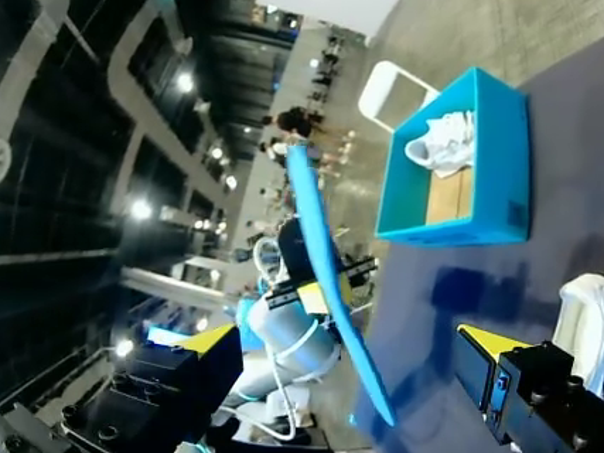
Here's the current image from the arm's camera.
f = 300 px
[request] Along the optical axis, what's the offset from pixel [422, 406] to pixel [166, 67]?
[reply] 194 inches
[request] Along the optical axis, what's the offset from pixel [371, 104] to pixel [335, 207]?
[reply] 132 inches
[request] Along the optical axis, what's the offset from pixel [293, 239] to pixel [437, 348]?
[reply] 9 inches
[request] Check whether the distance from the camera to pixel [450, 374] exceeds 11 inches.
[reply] yes
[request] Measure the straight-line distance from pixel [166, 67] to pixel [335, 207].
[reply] 193 inches
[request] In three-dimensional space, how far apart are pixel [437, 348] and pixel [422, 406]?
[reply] 6 inches
